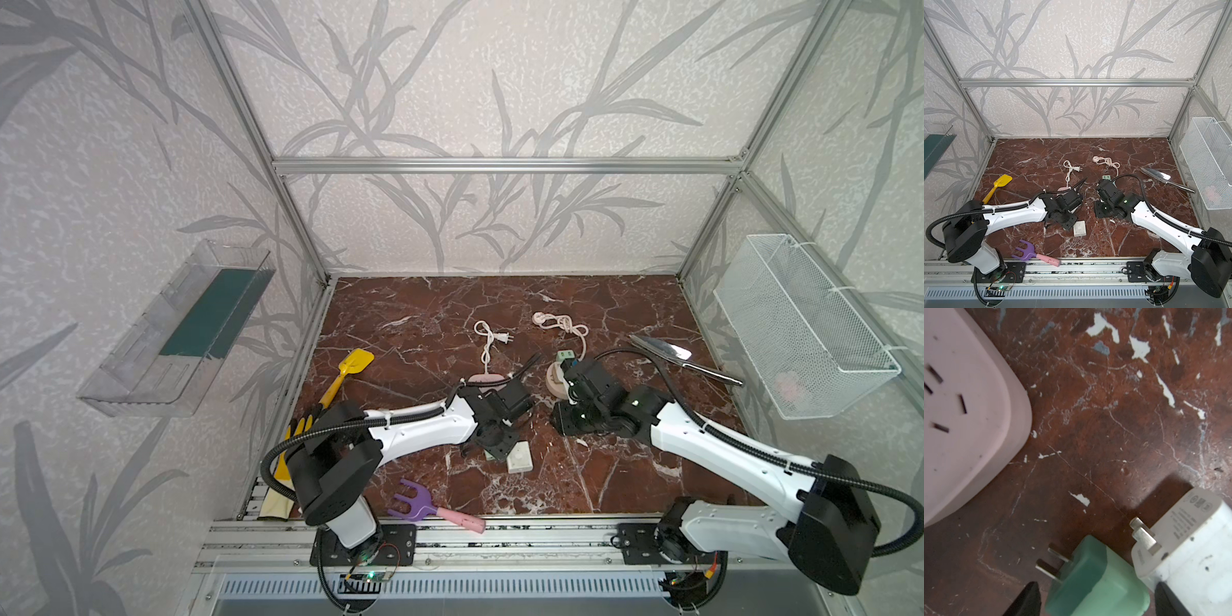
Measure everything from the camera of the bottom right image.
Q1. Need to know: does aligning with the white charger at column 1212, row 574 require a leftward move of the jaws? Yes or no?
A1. No

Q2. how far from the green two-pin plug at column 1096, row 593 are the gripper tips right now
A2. 0.9 cm in a straight line.

